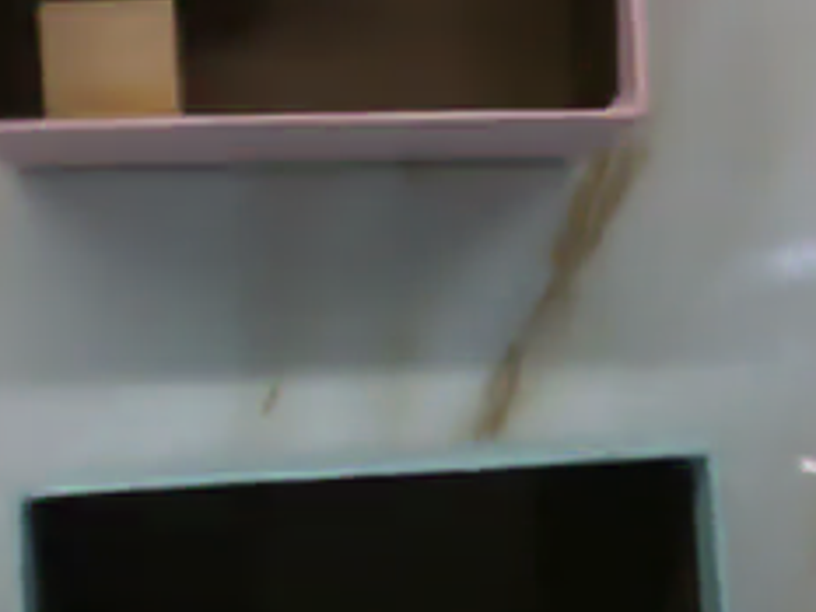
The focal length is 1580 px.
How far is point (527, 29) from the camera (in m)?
0.39
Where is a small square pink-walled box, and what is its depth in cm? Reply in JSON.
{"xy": [415, 36], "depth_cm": 39.3}
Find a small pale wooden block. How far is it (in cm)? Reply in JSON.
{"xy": [110, 36], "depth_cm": 36.0}
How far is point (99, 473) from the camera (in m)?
0.39
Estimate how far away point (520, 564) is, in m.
0.39
